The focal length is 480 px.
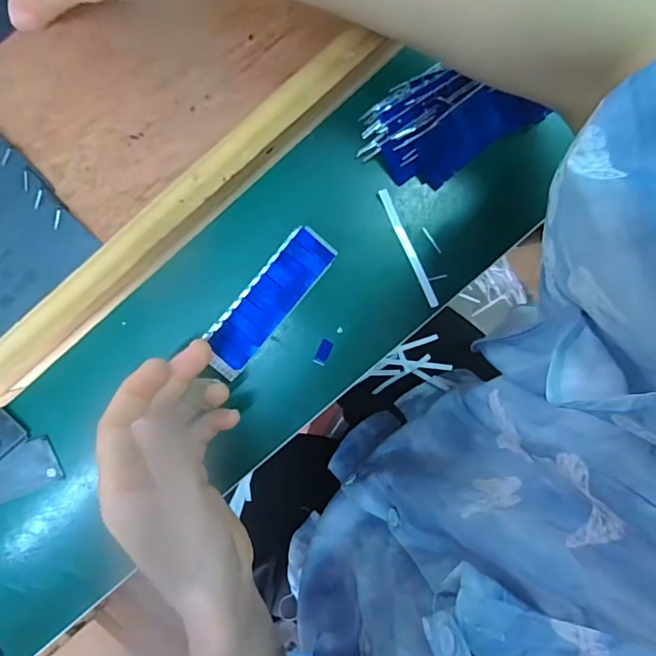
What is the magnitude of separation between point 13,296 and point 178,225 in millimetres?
100

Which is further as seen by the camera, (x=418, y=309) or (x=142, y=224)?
(x=418, y=309)

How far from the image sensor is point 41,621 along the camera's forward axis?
0.31 meters

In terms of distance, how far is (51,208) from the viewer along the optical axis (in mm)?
261

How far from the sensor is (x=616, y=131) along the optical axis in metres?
0.18

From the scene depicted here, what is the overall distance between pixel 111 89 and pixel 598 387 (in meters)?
0.28

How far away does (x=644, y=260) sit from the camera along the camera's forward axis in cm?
15.9

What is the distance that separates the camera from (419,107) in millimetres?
288

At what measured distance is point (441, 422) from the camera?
0.33 meters

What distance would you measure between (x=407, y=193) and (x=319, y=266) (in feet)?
0.24

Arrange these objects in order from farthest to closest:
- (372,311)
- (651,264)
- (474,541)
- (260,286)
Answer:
(372,311) > (260,286) > (474,541) > (651,264)

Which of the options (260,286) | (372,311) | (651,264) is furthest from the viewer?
(372,311)

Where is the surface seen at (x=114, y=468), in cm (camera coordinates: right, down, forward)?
(-10.2, 6.7, 22.6)

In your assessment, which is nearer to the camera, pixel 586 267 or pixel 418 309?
pixel 586 267

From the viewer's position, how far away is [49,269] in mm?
263

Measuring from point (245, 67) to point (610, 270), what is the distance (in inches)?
8.24

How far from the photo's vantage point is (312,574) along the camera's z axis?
15.83 inches

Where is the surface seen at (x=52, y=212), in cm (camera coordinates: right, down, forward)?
(-14.8, -6.1, 26.1)

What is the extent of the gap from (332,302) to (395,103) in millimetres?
122

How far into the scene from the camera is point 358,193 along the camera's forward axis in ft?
0.98

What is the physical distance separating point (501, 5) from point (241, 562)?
27.3 centimetres

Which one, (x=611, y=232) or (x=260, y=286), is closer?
(x=611, y=232)

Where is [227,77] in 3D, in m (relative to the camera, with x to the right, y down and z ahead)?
(-0.054, -0.134, 0.267)
